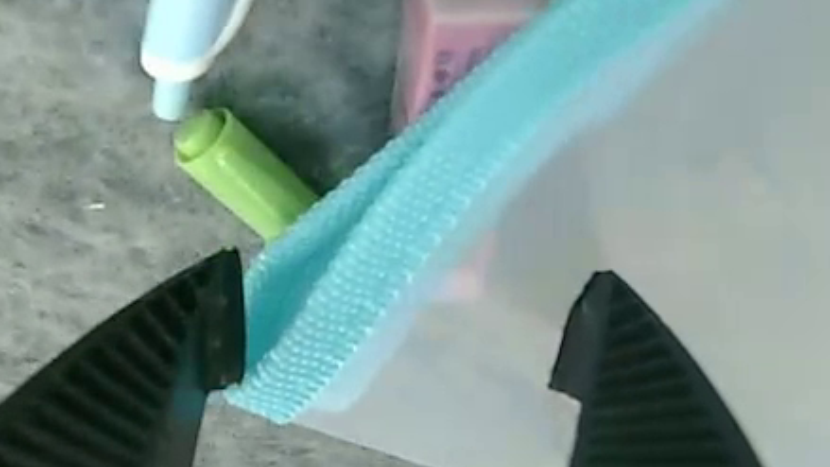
To fit around the green marker, the fingers should spread 0.4 inches.
The camera depth at the pink eraser is 4.1 inches.
From the viewpoint of this photo, the green marker is 5.0 inches away.
The physical length of the green marker comes to roughly 0.9 inches.
